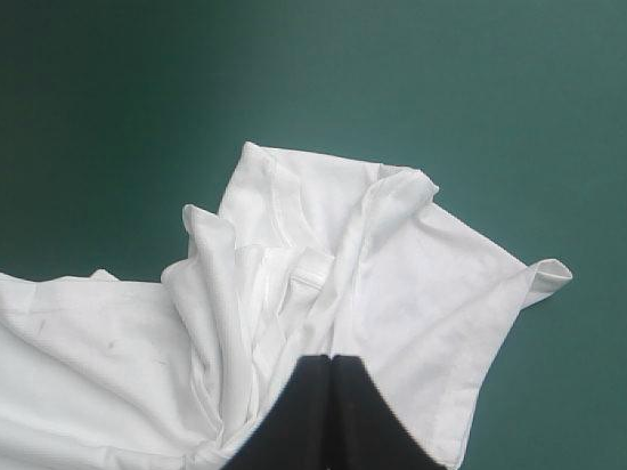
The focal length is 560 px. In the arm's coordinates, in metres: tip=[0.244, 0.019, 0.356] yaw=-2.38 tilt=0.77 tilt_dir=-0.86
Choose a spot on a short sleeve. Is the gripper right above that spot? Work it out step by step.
Short sleeve: pixel (473, 308)
Where the gripper would land: (299, 458)
Error right in the picture ≈ 0.123 m
Error up in the picture ≈ 0.104 m
Picture right, in the arm's axes = (cos(yaw), sin(yaw)) = (cos(-2.38), sin(-2.38)) = (-0.724, -0.690)
Picture up, in the arm's axes = (-sin(yaw), cos(yaw)) = (0.690, -0.724)
Move = error right * picture right + error up * picture up = 0.123 * (-0.724, -0.690) + 0.104 * (0.690, -0.724) = (-0.017, -0.160) m
New position = tip + move = (0.244, 0.019) + (-0.017, -0.160) = (0.227, -0.141) m
Distance to move = sqrt((-0.017)^2 + (-0.160)^2) = 0.161 m
Lined up (within 0.02 m)? 0.161 >= 0.02, so no
